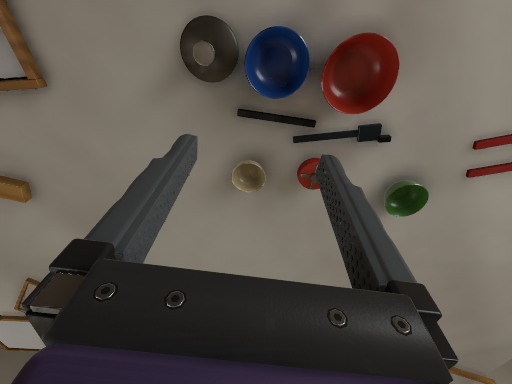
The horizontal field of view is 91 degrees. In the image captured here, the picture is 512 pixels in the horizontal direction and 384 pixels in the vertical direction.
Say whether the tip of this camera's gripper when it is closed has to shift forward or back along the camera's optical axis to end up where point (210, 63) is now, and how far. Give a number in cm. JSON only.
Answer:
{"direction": "forward", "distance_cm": 24.4}

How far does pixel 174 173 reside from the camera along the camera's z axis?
0.120 meters

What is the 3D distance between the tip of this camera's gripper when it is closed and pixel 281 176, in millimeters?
425

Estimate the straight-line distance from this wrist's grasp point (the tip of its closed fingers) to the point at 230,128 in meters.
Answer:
0.381

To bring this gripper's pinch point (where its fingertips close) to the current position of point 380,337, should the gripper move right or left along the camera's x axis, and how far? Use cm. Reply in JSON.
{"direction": "right", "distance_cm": 2.6}

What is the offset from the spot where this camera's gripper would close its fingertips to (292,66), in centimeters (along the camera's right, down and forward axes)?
(6.4, -20.2, 28.4)

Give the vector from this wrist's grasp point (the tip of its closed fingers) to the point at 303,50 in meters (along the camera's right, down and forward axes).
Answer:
(0.077, -0.210, 0.246)

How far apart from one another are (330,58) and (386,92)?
11.2cm

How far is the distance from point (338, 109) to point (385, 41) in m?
0.117

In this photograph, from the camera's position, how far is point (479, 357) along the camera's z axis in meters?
1.035

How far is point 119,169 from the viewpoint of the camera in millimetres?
592

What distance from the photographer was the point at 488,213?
626 millimetres

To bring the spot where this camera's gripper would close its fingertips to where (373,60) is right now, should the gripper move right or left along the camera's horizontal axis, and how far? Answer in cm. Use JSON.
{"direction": "right", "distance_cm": 20.4}

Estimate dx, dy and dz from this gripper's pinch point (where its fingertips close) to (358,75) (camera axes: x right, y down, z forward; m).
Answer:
(0.185, -0.189, 0.289)

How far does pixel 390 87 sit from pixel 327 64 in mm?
113

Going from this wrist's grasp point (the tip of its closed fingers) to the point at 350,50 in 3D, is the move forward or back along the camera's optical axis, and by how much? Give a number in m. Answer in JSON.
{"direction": "forward", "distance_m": 0.266}

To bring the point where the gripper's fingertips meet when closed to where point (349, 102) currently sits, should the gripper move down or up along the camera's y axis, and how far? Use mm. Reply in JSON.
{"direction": "up", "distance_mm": 144}

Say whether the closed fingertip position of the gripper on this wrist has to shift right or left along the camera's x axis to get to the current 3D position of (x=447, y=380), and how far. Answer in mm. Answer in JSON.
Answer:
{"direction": "right", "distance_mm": 36}

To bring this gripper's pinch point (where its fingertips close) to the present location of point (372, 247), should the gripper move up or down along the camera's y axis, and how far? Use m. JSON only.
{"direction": "down", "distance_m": 0.045}

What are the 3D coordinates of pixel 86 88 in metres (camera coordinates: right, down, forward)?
(-0.333, -0.204, 0.491)
